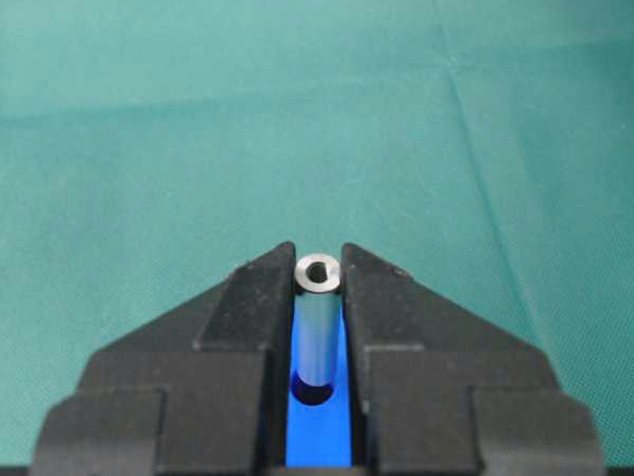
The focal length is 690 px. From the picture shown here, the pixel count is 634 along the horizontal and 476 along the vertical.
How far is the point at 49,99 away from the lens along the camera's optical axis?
0.325 m

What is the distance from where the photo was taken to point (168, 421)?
0.263 feet

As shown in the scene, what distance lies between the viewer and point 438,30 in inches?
13.61

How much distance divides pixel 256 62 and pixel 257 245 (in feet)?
0.339

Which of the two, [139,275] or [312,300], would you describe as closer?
[312,300]

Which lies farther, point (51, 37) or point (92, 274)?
point (51, 37)

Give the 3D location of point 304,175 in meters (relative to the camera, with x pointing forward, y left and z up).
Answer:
(0.301, 0.006, 0.027)

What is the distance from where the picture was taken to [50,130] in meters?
0.316

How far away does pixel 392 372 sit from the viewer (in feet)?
0.295

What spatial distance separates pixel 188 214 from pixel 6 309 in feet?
0.263

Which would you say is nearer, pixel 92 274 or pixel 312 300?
pixel 312 300

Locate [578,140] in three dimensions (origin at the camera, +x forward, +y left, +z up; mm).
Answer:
(309, -117, 43)

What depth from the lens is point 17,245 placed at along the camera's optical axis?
0.934ft

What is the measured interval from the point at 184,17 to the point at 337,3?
7.9 centimetres

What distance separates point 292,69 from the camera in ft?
1.093

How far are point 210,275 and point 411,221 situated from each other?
86mm

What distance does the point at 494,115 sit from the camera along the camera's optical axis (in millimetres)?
317
